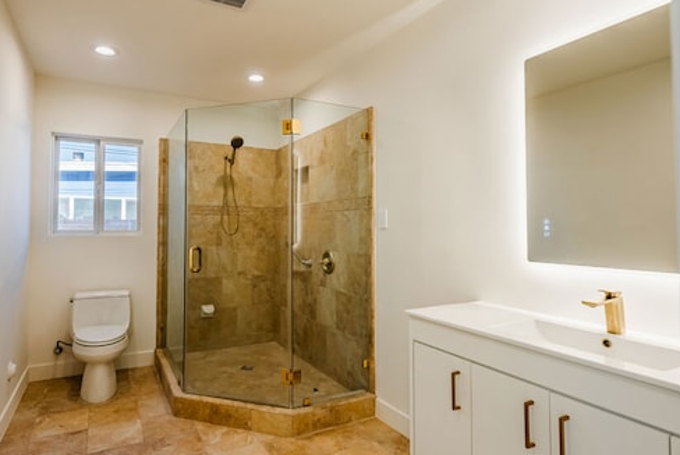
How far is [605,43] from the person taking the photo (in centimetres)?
158

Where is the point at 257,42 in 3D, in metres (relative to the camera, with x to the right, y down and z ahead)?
(-0.59, -1.31, 2.67)

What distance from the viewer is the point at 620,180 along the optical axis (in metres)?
1.56

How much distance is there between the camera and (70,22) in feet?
7.54

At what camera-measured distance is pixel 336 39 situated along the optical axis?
2698 mm

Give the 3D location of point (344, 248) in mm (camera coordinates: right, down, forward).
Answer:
(20, 154, 2942)

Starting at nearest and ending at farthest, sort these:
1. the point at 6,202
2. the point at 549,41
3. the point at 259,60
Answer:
the point at 549,41
the point at 6,202
the point at 259,60

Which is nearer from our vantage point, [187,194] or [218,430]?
[218,430]

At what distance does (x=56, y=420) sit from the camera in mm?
2452

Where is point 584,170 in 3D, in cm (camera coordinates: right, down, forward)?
(96, -23, 166)

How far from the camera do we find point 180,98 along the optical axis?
370cm

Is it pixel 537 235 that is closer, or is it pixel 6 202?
pixel 537 235

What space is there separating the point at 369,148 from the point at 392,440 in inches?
74.1

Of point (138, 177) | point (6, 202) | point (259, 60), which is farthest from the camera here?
point (138, 177)

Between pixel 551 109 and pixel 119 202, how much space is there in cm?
345

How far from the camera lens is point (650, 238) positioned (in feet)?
4.86

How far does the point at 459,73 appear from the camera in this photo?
7.06 feet

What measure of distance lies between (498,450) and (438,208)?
1.21m

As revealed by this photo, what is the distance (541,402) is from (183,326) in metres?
2.69

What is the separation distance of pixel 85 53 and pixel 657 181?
3448 mm

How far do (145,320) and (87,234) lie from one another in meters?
0.96

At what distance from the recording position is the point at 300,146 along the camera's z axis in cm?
298

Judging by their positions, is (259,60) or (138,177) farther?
(138,177)
